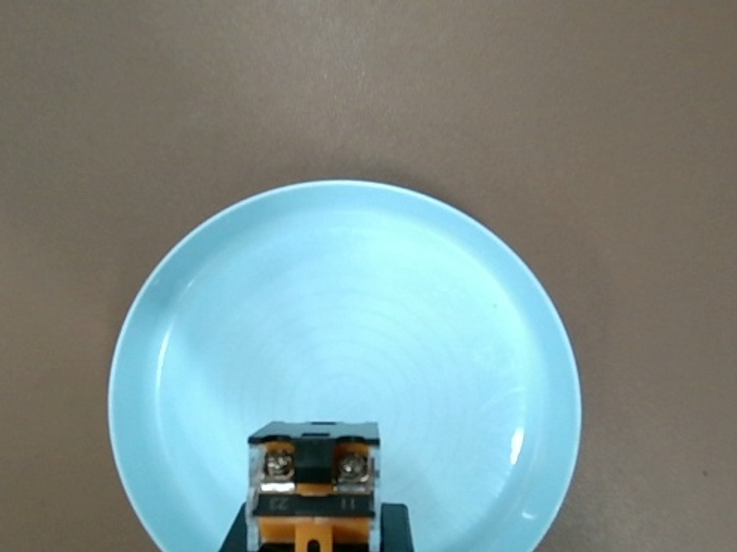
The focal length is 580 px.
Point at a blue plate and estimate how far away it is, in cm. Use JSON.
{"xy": [346, 301], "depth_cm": 23.5}
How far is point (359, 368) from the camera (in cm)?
23.9
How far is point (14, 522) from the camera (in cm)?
26.2
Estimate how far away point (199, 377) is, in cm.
24.1
